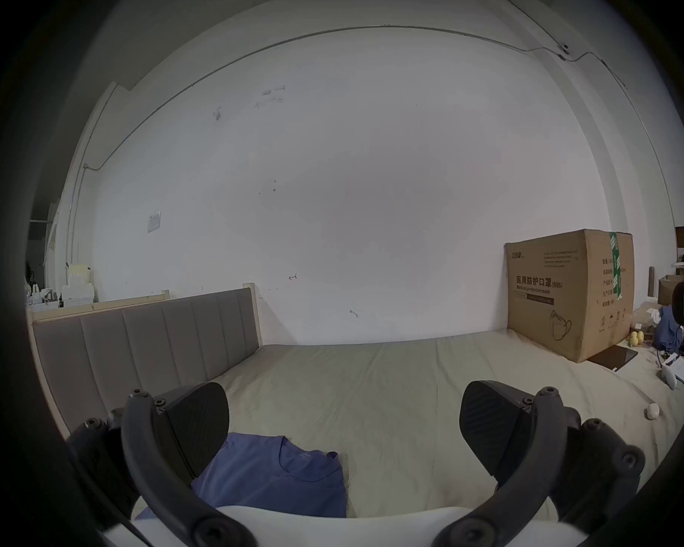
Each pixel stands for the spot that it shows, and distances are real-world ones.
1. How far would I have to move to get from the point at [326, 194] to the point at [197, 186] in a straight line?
about 1.057m
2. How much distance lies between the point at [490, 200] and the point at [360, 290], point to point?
about 0.938m
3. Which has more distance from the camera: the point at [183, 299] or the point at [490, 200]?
the point at [490, 200]
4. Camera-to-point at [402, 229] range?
about 1.099m
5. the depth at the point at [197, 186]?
about 1.315m
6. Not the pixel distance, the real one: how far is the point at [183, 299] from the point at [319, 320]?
about 0.720m
